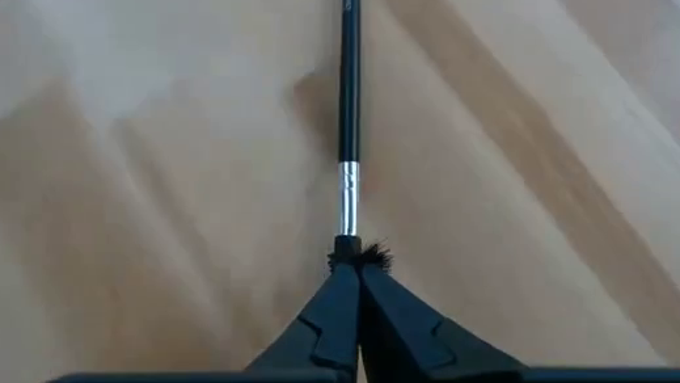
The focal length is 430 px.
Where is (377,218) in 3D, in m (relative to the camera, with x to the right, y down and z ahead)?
(0.011, 0.008, 0.125)

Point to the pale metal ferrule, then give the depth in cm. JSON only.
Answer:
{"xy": [346, 196], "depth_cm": 12.3}

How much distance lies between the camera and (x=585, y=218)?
0.124m

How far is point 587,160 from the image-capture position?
128 mm

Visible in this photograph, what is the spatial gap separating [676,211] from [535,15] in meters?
0.071

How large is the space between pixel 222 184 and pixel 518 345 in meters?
0.096

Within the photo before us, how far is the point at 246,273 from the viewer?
0.122 metres

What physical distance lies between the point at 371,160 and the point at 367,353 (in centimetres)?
5.8

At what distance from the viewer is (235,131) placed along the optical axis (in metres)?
0.130

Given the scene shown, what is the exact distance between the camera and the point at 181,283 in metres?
0.121

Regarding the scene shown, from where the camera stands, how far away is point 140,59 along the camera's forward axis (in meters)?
0.135

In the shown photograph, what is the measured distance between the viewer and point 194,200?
12.6 centimetres

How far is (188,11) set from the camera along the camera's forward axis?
138 millimetres

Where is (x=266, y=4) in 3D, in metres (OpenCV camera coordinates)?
(-0.024, -0.060, 0.138)

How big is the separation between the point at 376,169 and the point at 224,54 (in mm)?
60
